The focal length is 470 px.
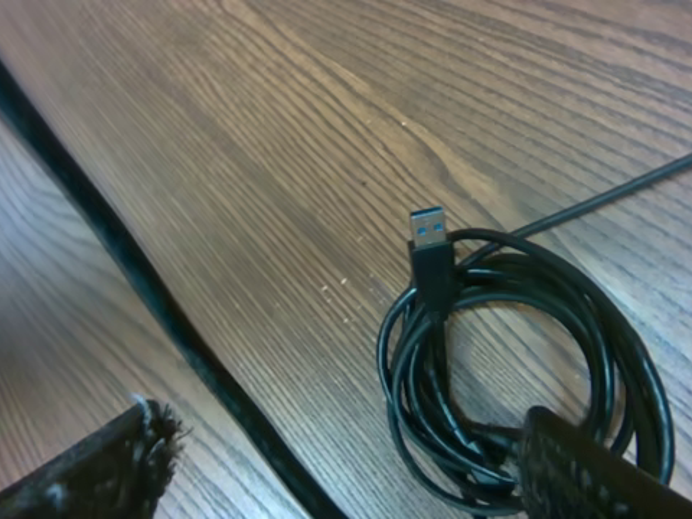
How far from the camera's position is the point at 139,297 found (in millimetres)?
278

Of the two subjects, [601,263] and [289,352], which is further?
[289,352]

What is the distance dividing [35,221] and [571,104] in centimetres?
34.0

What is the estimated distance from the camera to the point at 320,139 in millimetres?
259

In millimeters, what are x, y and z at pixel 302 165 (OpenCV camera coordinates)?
(-24, -52, 260)

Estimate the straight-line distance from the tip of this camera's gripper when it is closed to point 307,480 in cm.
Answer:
14.5

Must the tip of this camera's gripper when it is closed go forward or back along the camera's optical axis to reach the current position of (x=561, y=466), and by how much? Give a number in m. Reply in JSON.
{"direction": "back", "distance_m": 0.018}

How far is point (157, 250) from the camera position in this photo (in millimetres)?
281

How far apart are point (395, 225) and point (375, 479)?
0.390ft

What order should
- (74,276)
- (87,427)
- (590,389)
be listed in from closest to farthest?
(590,389) < (87,427) < (74,276)

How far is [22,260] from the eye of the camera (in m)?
0.319

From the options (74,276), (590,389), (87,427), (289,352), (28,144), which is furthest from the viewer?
(28,144)

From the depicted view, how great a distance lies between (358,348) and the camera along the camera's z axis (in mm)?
226

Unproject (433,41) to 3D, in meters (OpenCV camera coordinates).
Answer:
(0.047, -0.117, 0.249)

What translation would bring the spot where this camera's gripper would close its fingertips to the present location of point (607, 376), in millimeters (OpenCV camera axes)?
(97, 9, 77)

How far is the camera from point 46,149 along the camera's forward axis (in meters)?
0.335

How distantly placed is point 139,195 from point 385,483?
8.74 inches

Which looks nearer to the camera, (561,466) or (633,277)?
(561,466)

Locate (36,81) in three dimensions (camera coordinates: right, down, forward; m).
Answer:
(-0.236, -0.136, 0.357)

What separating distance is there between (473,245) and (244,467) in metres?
0.156

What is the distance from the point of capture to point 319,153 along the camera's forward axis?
258 mm

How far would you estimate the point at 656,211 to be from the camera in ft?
0.641

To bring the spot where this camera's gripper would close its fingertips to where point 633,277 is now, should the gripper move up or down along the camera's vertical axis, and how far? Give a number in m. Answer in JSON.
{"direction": "up", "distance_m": 0.027}

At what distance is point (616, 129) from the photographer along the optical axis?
20.8 centimetres

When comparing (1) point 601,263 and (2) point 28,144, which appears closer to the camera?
(1) point 601,263

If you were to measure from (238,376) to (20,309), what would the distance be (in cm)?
17.4

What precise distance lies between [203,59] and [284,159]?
10.0 cm
